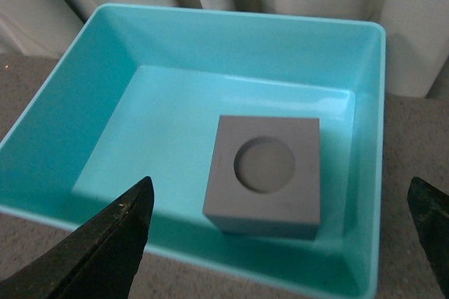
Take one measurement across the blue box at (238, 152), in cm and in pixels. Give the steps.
Real span ≈ 32.1 cm
Edge pixels: (5, 137), (382, 162)
Apparent span = √((382 - 5)² + (162 - 137)²) = 378 px
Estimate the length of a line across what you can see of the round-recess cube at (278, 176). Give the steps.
Real span ≈ 9.0 cm
Edge pixels: (209, 175), (319, 178)
Apparent span = √((319 - 209)² + (178 - 175)²) = 110 px
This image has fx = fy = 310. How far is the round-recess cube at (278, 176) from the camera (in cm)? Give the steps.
Distance from the camera = focal length × real span / apparent span = 310 × 9.0 / 110 = 25.4 cm
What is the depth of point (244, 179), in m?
0.26
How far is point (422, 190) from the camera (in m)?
0.09
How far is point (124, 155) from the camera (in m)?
0.37
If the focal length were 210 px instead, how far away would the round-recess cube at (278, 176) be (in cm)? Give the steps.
Distance from the camera = focal length × real span / apparent span = 210 × 9.0 / 110 = 17.2 cm
